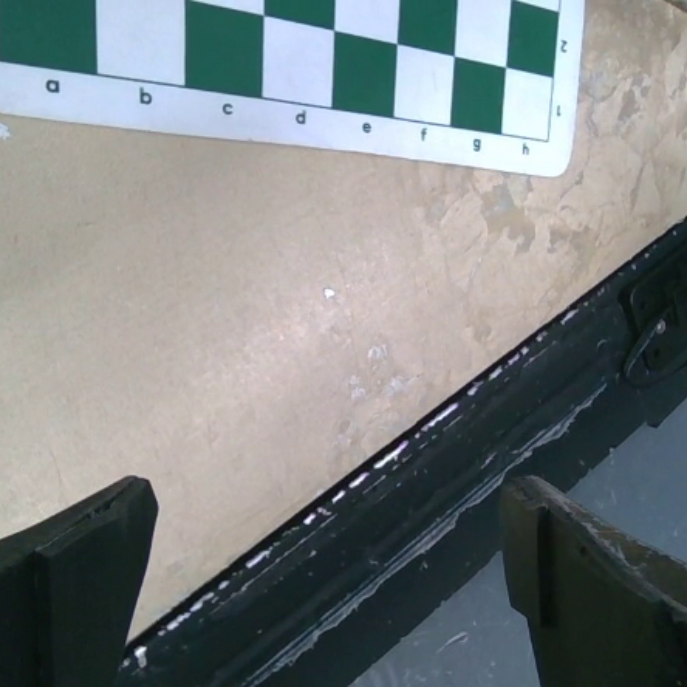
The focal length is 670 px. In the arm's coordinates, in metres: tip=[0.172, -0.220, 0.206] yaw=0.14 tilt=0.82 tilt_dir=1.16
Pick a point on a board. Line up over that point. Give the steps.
Board: at (435, 81)
Where the gripper would land: (149, 372)
Error right in the picture ≈ 0.157 m
Error up in the picture ≈ 0.152 m
Picture right, in the arm's axes = (cos(yaw), sin(yaw)) = (cos(0.14), sin(0.14)) = (0.990, 0.140)
Picture up, in the arm's axes = (-sin(yaw), cos(yaw)) = (-0.140, 0.990)
Move = error right × picture right + error up × picture up = 0.157 × (0.990, 0.140) + 0.152 × (-0.140, 0.990) = (0.134, 0.172) m
New position = tip + move = (0.172, -0.220) + (0.134, 0.172) = (0.306, -0.048) m
Distance to move = √(0.134² + 0.172²) = 0.218 m
Lined up before the move (within 0.02 m)? 0.218 ≥ 0.02, so no
